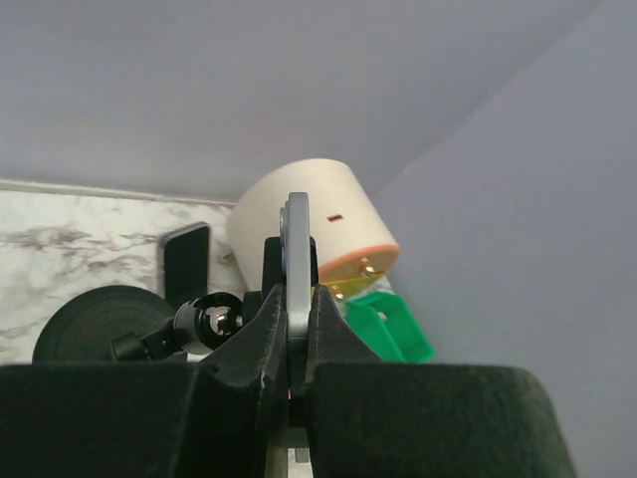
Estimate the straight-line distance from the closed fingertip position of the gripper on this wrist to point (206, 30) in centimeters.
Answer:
43.3

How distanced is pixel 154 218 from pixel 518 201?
718 millimetres

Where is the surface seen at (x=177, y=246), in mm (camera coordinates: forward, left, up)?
(438, 162, -3)

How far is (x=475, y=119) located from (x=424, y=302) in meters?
0.446

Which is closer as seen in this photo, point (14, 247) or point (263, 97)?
point (14, 247)

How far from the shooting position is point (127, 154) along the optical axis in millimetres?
583

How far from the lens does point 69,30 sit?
0.403 metres

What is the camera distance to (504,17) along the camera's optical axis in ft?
2.105

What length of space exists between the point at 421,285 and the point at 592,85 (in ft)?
1.779

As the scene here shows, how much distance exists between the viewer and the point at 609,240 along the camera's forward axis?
2.345 feet

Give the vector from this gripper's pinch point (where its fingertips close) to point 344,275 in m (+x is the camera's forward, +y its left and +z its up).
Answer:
(0.420, -0.040, -0.027)

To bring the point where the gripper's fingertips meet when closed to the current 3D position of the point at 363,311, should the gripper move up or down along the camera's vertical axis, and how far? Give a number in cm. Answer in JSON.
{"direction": "down", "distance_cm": 11.5}

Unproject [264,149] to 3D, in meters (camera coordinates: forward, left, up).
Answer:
(0.702, 0.104, 0.169)

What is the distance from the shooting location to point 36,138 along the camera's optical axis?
19.62 inches

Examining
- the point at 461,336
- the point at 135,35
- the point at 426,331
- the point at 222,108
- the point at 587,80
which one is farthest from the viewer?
the point at 426,331

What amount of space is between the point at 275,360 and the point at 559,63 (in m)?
0.920

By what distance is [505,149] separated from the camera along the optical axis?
2.751ft

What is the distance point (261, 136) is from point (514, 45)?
50.2 cm

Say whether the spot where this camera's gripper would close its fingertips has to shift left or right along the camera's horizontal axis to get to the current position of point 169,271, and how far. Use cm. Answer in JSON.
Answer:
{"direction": "left", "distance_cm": 16.6}

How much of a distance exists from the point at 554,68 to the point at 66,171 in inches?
35.42

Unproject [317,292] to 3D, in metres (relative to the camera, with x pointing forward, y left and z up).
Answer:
(0.133, 0.002, -0.016)

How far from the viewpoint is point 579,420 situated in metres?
0.750

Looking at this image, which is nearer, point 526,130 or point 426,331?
point 526,130

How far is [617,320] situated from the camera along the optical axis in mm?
708

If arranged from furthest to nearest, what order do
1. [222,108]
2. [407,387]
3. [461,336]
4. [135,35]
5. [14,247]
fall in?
[461,336], [222,108], [14,247], [135,35], [407,387]

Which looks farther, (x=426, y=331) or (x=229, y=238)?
(x=426, y=331)

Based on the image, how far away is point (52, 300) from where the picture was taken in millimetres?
484
